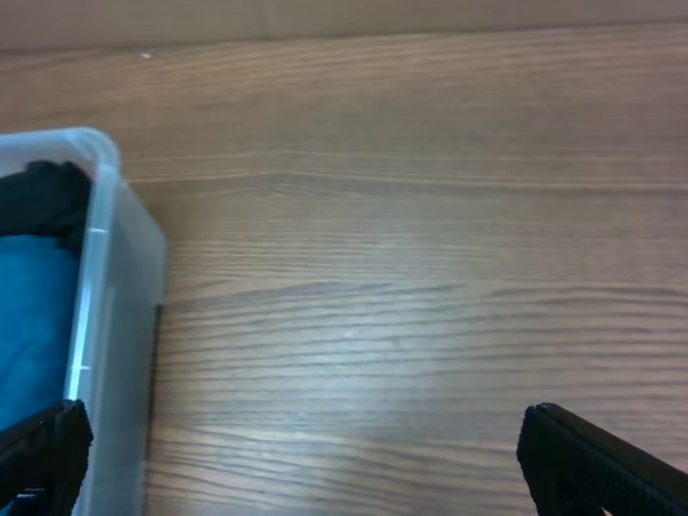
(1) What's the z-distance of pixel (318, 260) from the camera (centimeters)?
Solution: 39.8 centimeters
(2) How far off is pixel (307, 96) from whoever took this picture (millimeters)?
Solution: 449 millimeters
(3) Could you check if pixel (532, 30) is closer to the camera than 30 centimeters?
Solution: no
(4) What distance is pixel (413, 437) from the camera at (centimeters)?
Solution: 35.4 centimeters
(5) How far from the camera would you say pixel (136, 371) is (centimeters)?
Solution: 33.4 centimeters
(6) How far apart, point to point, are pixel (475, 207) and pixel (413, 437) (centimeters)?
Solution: 19.6 centimeters
